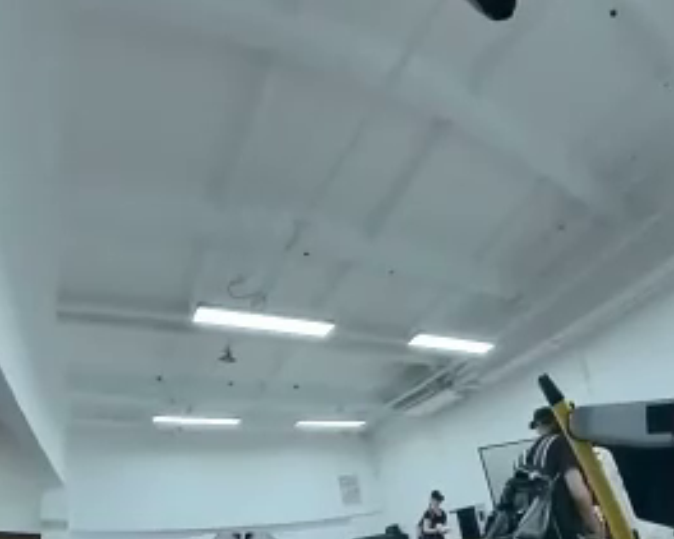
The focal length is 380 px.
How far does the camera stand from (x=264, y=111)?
2478 mm

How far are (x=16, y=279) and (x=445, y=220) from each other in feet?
11.484

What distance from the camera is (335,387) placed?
234.26 inches

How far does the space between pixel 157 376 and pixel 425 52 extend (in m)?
4.507

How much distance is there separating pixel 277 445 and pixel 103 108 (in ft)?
18.329

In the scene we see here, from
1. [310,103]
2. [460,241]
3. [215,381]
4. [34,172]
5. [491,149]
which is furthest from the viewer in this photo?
[215,381]

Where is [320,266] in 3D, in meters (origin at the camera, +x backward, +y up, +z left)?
(-3.756, 0.028, 0.154)

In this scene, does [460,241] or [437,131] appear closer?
[437,131]

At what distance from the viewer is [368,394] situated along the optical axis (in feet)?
20.781

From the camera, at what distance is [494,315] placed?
5.345m

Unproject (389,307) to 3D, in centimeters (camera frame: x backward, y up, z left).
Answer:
(-461.2, -43.9, -62.1)

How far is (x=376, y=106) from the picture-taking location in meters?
2.678

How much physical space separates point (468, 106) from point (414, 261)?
151.7 centimetres

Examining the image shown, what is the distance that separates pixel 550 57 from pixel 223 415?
5.282m

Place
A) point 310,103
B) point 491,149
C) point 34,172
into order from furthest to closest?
point 491,149
point 310,103
point 34,172

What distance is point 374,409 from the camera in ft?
20.015

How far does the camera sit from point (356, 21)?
7.293 ft

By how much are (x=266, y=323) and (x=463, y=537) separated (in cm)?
387.6

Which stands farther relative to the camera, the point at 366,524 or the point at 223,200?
the point at 366,524

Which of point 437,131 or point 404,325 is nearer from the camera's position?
point 437,131

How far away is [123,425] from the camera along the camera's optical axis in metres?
4.888

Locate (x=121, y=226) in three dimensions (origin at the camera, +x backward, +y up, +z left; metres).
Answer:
(-2.707, 0.395, 1.631)

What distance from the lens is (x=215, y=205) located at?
288.2cm
